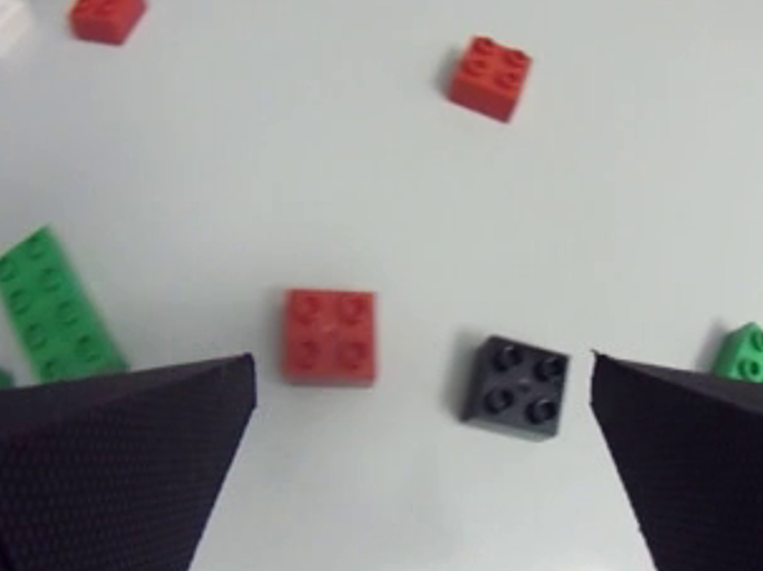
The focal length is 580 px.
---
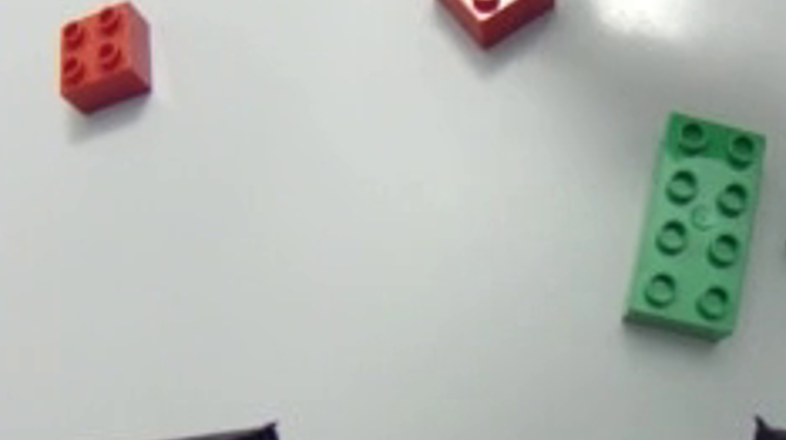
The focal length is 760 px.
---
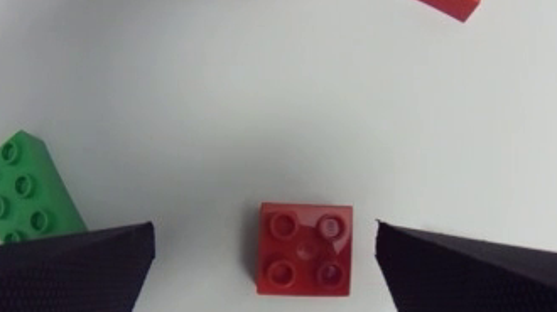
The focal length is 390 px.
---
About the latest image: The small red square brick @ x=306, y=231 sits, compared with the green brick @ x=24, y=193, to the right in the photo.
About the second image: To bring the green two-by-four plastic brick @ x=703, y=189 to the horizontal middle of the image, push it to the left.
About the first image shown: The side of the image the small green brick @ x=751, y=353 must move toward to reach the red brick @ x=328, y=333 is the left.
